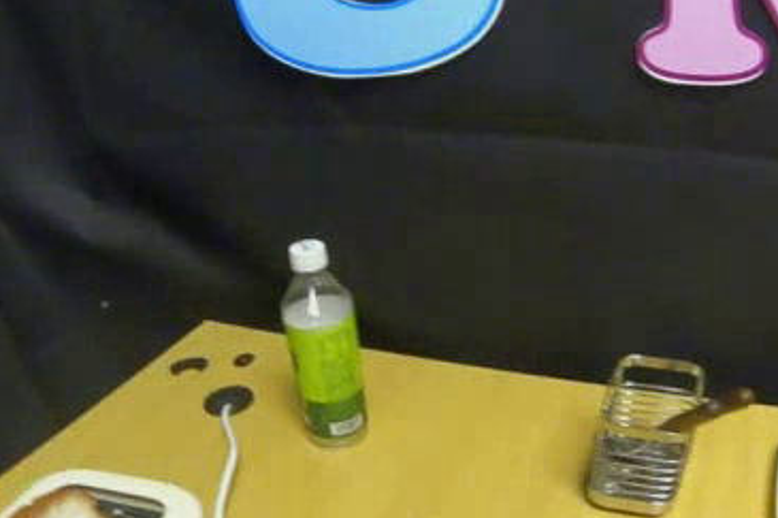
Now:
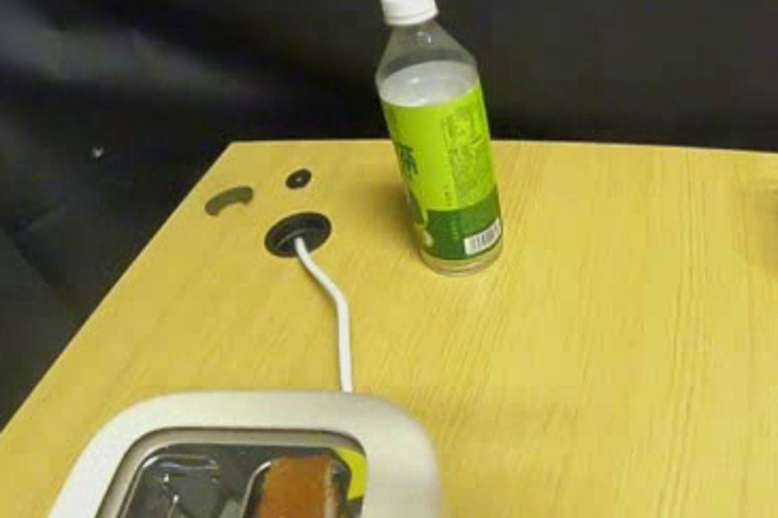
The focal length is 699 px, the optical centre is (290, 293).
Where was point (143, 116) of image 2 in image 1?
[144, 284]
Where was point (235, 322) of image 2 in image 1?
[161, 455]
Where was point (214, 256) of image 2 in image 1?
[163, 405]
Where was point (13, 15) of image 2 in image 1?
[61, 181]
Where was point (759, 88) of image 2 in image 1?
[616, 326]
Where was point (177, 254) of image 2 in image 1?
[138, 399]
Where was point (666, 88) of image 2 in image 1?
[537, 321]
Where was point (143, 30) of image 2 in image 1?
[156, 216]
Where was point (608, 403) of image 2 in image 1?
out of view
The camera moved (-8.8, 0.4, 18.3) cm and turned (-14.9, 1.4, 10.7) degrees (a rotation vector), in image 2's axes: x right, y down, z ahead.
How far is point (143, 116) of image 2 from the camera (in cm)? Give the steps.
Same point in image 1: (144, 284)
Lens distortion: too large to triangulate
Depth ≈ 75.0 cm
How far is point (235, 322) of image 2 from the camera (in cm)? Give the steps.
Same point in image 1: (161, 455)
Lens distortion: too large to triangulate
Depth ≈ 47.9 cm
